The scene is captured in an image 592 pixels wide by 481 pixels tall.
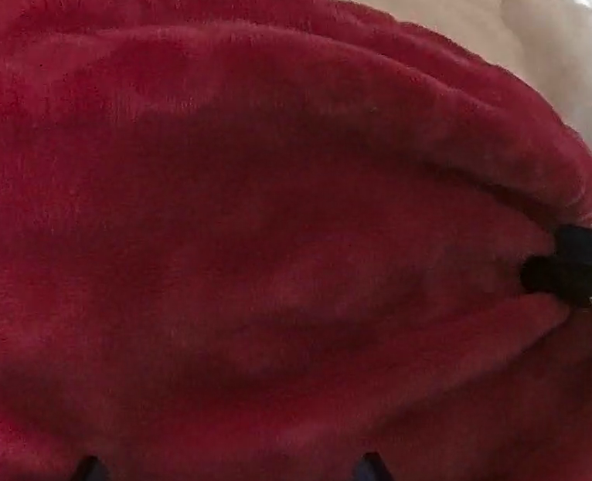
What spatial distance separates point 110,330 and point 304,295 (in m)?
0.05

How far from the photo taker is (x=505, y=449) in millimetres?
152

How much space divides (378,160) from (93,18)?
98 millimetres

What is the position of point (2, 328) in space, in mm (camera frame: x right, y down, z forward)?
(-70, 19, 96)

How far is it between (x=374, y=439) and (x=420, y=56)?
0.14 metres

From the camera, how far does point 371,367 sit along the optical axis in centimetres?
13.6

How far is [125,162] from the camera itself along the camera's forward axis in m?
0.12

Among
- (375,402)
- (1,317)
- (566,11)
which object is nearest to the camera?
(1,317)

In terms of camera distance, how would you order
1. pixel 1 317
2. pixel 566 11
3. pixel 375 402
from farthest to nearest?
pixel 566 11
pixel 375 402
pixel 1 317

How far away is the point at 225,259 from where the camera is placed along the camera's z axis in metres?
0.13

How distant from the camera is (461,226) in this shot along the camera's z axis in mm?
165

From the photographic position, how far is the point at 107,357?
11.0cm

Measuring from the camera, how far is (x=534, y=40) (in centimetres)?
33.7

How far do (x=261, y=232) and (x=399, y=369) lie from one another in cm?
5.7

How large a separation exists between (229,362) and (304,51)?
3.57 inches

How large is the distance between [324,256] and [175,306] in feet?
0.15

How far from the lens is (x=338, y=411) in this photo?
0.13 m

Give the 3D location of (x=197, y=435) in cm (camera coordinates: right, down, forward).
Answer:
(-2.5, 5.0, 11.4)

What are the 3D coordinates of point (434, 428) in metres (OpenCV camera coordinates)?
(0.047, 0.059, 0.142)

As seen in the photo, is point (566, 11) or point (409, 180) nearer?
point (409, 180)

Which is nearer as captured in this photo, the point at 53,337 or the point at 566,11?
the point at 53,337

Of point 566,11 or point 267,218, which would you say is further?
point 566,11

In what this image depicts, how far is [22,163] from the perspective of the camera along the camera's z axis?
0.10 metres
